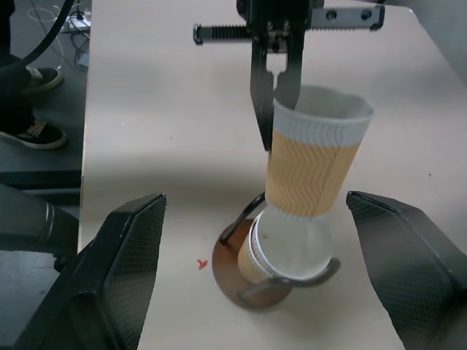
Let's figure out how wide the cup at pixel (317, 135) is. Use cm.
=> 5.5cm.
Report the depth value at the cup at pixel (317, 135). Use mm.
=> 167mm.
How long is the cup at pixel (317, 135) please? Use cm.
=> 9.3cm.
